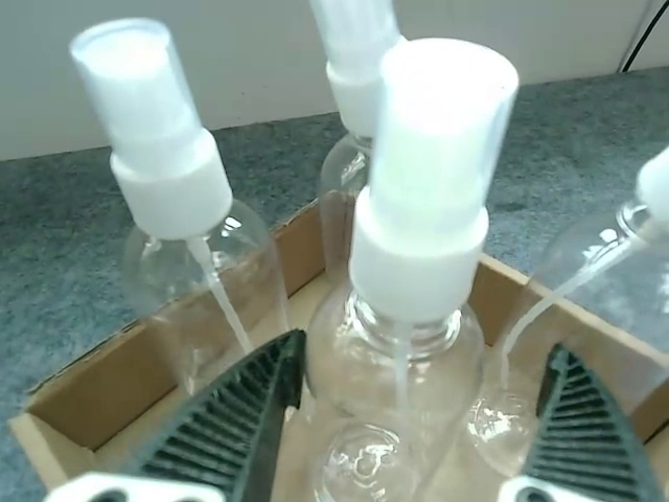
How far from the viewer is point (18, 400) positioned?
0.19m

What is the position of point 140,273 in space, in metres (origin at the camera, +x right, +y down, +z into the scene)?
(-0.053, 0.006, 0.121)

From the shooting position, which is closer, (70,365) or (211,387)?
(211,387)

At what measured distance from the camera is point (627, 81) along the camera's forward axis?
368 mm

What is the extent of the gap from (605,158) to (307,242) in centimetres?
20.8

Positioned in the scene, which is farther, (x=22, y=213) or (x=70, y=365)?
(x=22, y=213)

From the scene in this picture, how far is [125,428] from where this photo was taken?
0.18m

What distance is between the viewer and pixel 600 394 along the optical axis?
0.10m

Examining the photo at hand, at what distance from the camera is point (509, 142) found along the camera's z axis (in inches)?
12.30

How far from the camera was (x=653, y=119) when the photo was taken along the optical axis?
1.080 feet

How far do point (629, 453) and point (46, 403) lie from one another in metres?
0.16

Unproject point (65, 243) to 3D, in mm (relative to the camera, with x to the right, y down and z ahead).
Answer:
(-150, -4, 253)

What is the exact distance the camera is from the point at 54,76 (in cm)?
28.1

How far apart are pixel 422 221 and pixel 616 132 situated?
313mm

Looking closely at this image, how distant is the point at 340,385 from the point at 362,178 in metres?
0.06

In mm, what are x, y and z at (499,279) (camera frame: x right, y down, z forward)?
(58, 11, 179)

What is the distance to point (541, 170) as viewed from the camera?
292mm

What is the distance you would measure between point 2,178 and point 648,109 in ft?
1.43

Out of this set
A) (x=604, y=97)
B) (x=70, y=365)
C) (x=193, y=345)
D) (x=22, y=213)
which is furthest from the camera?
(x=604, y=97)

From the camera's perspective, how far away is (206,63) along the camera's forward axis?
0.975 feet

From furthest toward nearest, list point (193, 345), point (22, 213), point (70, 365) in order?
point (22, 213)
point (70, 365)
point (193, 345)

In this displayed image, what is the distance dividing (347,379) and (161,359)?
0.11m
